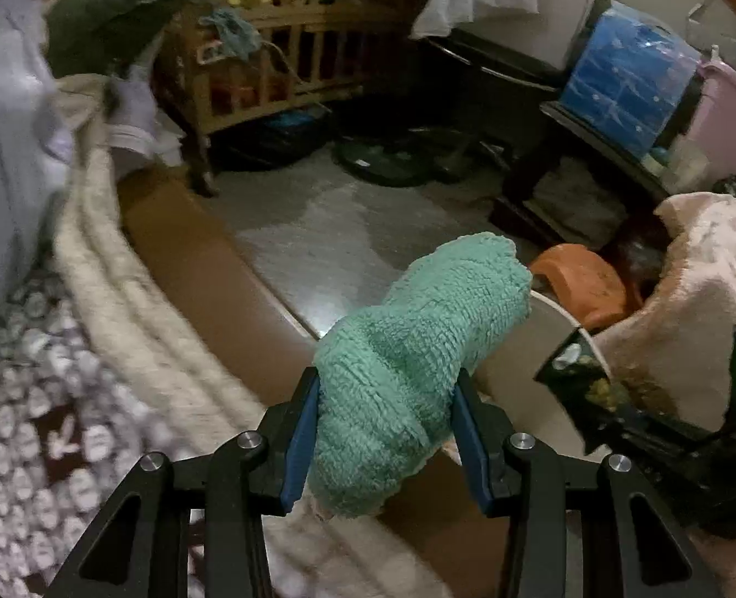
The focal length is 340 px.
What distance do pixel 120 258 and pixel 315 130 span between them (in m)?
0.98

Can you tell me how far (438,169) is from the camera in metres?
1.10

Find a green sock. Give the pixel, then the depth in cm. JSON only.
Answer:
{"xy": [417, 372], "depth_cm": 10.1}

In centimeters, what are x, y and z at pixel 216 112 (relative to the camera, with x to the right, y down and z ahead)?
(-42.2, -50.5, 76.0)

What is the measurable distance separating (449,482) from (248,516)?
0.484ft

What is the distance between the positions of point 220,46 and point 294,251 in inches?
22.19

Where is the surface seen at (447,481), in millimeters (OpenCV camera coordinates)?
(44, 103, 168)

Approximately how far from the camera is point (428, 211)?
100.6 cm

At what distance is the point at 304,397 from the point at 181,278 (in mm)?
176

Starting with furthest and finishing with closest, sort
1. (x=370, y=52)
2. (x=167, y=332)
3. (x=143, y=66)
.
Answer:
1. (x=370, y=52)
2. (x=143, y=66)
3. (x=167, y=332)

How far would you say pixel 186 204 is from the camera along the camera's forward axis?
0.878 ft

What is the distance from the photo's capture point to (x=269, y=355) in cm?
19.9

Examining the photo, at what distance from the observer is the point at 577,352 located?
19.8cm

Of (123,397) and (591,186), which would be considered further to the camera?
(591,186)

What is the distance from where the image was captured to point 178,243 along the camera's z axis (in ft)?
0.79

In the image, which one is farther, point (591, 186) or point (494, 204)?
point (494, 204)

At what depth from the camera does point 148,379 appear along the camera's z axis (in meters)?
0.14

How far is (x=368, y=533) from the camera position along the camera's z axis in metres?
0.13
